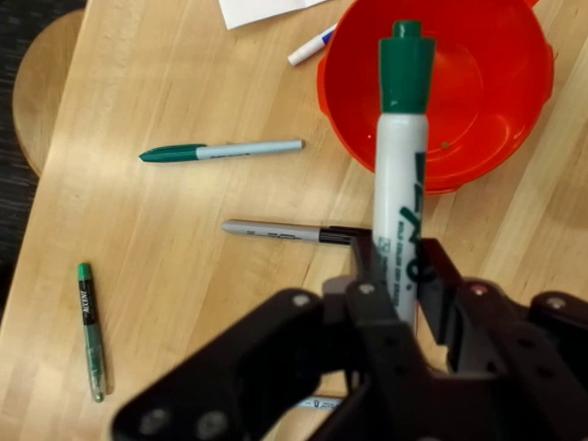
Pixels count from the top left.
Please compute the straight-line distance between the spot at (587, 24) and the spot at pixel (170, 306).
414 mm
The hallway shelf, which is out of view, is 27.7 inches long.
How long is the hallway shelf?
27.7 inches
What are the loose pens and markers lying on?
a light wooden table
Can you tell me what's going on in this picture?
A black gripper holds a white marker with a green cap above a wooden table, where several other pens and markers lie around a red bowl.
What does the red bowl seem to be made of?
plastic
